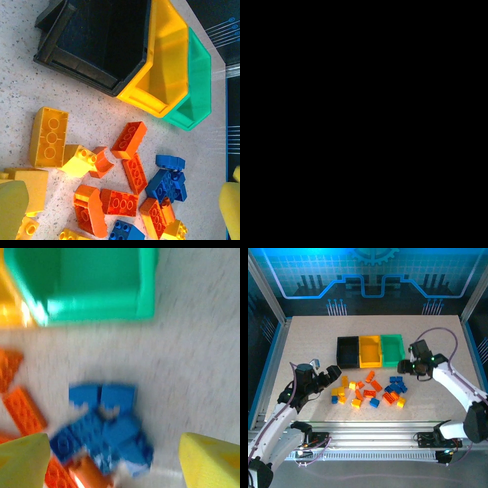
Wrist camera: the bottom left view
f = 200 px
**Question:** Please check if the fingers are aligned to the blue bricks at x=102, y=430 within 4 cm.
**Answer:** No.

